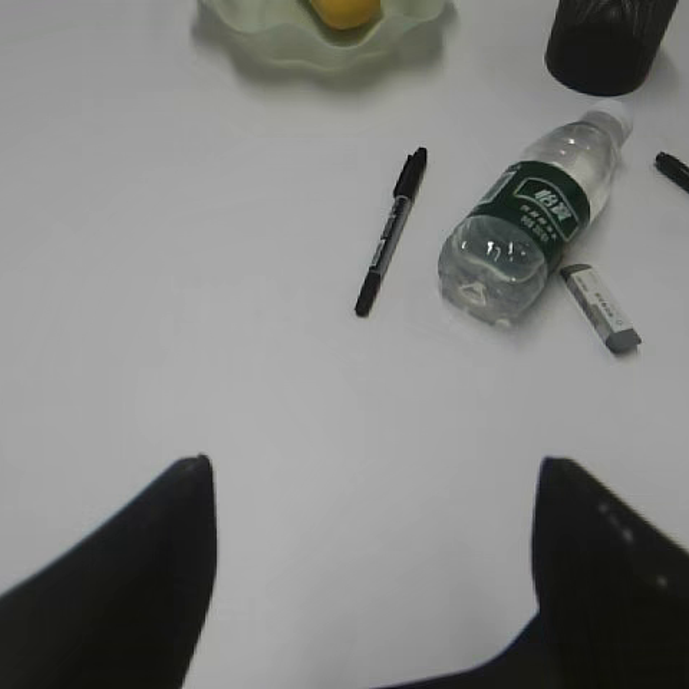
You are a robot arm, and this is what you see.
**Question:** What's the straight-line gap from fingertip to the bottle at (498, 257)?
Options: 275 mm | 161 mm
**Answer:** 275 mm

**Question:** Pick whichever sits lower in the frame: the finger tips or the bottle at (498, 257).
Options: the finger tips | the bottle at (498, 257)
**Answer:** the finger tips

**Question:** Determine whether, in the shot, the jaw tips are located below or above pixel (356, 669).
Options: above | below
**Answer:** above

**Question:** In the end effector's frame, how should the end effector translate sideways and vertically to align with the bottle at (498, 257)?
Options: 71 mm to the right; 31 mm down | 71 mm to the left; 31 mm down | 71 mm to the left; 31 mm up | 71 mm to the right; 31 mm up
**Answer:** 71 mm to the right; 31 mm down

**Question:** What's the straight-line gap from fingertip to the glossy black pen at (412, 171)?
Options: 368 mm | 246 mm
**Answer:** 368 mm

